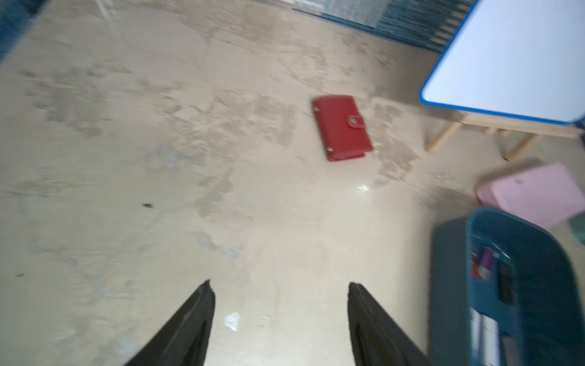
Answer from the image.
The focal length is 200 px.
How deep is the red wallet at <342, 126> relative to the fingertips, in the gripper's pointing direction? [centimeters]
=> Around 28 centimeters forward.
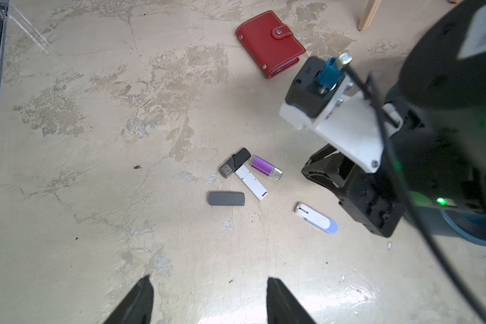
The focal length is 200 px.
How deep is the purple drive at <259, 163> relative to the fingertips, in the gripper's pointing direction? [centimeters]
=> Around 22 centimeters forward.
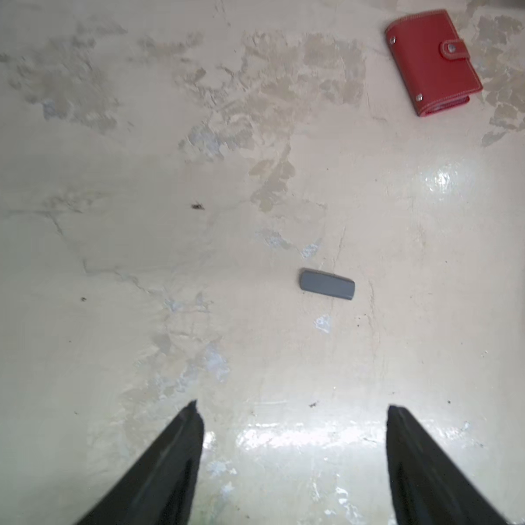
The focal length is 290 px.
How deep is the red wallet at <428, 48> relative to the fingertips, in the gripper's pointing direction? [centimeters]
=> Around 33 centimeters forward.
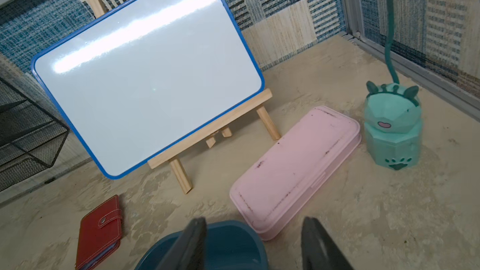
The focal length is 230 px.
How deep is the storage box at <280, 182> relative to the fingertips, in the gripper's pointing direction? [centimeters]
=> Around 17 centimeters forward.
